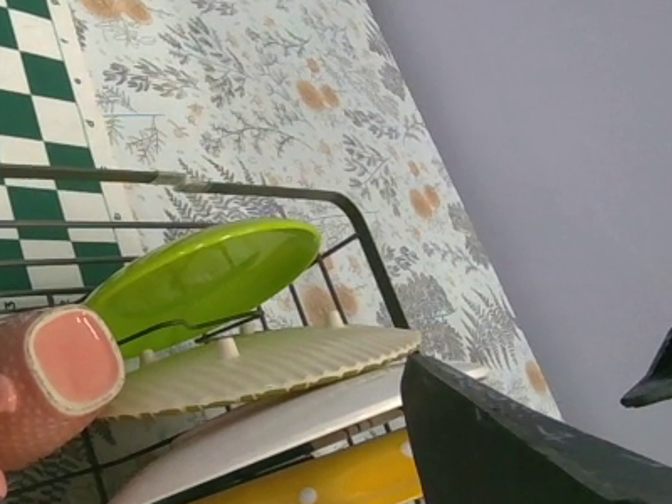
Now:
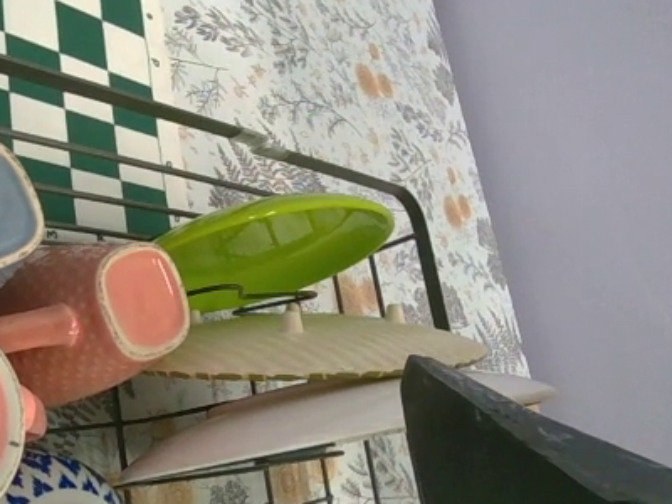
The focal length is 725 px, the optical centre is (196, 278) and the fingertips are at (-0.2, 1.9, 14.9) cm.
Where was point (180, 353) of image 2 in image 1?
[126, 397]
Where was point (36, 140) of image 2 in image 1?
out of view
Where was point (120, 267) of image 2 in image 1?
[45, 332]
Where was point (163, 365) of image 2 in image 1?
[113, 411]
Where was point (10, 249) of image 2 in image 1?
out of view
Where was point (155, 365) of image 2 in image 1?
[104, 413]
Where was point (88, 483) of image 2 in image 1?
out of view
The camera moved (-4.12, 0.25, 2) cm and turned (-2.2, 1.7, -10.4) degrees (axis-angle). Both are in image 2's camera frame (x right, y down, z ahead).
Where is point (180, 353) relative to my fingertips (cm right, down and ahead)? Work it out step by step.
Same point in image 1: (126, 397)
Lens distortion: small
Corrected for the turn = (126, 397) rotated by (2.2, -1.7, 10.4) degrees = (87, 353)
Disparity in x = 87 - 180 = -93 px
Pixels from centre = 87 - 196 = -109 px
Depth = (focal length * move right - pixels from centre * move ahead) / disparity = (725 * (-4.12) - (-109) * 2) / (-93) = (-2987 - (-218)) / (-93) = -2769 / (-93) = 29.8 cm
Right of the camera = (x - centre x) * depth / focal length = (180 - 196) * 29.8 / 725 = -0.7 cm
Down from the camera = (y - centre y) * depth / focal length = (353 - 278) * 29.8 / 725 = 3.1 cm
From the fingertips = (right, down, depth) - fingertips = (-0.7, 3.1, 29.8) - (-0.2, 1.9, 14.9) = (-0.5, 1.2, 14.9) cm
If I closed now, would that point be between the fingertips? no
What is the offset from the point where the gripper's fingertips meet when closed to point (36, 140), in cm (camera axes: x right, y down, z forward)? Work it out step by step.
Same point in image 1: out of view, so can't triangulate
Depth by eye ≈ 31.8 cm
Right of the camera = (x - centre x) * depth / focal length = (36 - 196) * 31.8 / 725 = -7.0 cm
Down from the camera = (y - centre y) * depth / focal length = (140 - 278) * 31.8 / 725 = -6.1 cm
From the fingertips = (right, down, depth) - fingertips = (-7.0, -6.1, 31.8) - (-0.2, 1.9, 14.9) = (-6.8, -8.0, 16.9) cm
If I closed now, would that point be between the fingertips? no
